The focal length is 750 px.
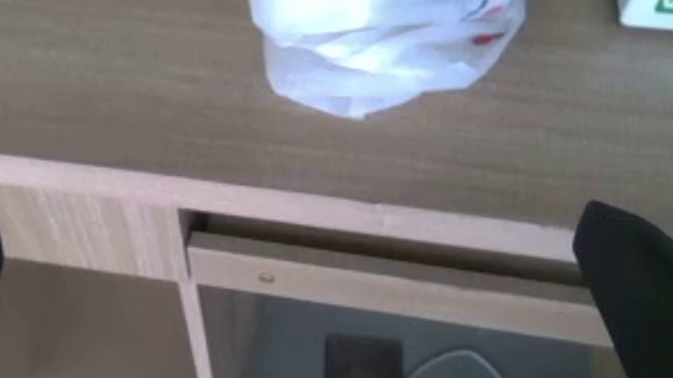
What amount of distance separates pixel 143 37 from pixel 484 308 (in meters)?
0.27

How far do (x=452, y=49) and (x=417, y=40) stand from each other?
0.062ft

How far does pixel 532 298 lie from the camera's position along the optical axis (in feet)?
1.57

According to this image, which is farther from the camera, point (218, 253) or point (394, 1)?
point (218, 253)

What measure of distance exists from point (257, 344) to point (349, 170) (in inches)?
26.21

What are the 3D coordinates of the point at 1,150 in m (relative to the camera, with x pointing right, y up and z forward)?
(-0.177, 0.021, 0.381)

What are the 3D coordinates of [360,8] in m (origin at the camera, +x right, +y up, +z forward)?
(0.010, 0.085, 0.374)

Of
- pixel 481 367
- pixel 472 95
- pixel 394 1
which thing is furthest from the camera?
pixel 481 367

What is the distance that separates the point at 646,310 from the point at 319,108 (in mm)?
313

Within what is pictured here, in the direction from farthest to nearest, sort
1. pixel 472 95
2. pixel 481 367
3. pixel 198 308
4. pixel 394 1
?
pixel 481 367, pixel 198 308, pixel 472 95, pixel 394 1

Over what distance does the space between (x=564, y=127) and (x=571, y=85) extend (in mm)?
30

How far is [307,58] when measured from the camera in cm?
39.5

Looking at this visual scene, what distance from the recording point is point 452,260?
1.565 ft

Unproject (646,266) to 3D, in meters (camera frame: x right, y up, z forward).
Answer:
(0.044, -0.012, 0.116)

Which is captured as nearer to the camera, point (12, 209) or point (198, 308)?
point (12, 209)

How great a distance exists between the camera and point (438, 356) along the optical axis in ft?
3.37

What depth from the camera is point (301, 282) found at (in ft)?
1.58

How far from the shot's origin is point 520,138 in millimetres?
417

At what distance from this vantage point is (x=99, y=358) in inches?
34.30

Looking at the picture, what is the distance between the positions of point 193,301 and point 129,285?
1.420ft

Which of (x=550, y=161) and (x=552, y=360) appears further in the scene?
(x=552, y=360)

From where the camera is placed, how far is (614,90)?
44.1 cm

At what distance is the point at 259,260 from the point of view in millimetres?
459
